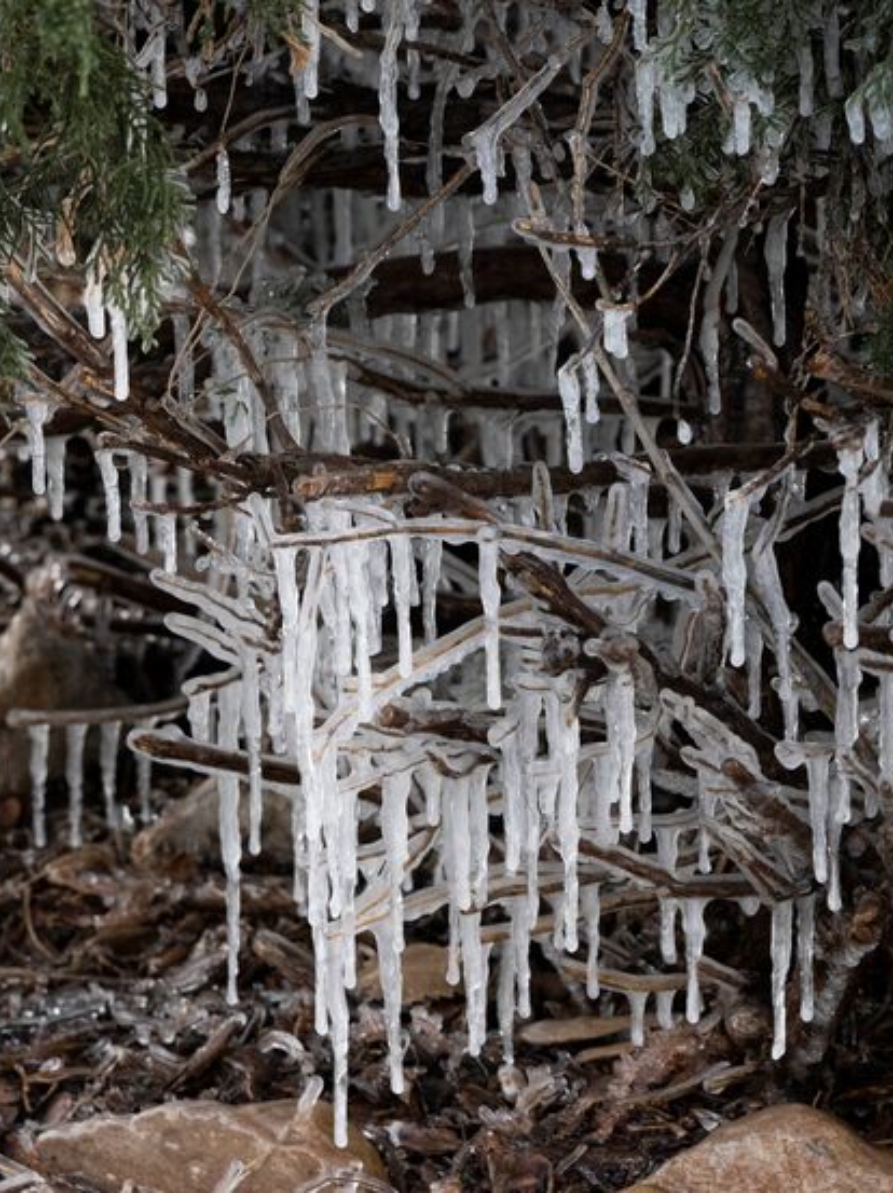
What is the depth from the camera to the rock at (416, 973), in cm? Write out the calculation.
Opposite edges: (357, 985), (450, 968)
Actual span parallel to the image plane ≈ 16.2 cm
Span in the image = √((450 − 357)² + (985 − 968)²) = 95 px
Focal length ≈ 2010 px
Depth = focal length × actual span / span in the image = 2010 × 16.2 / 95 = 342.8 cm
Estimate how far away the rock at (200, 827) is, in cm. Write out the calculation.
Opposite edges: (134, 840), (293, 837)
Actual span parallel to the image plane ≈ 32.5 cm
Span in the image = √((293 − 134)² + (840 − 837)²) = 159 px
Depth = focal length × actual span / span in the image = 2010 × 32.5 / 159 = 410.8 cm
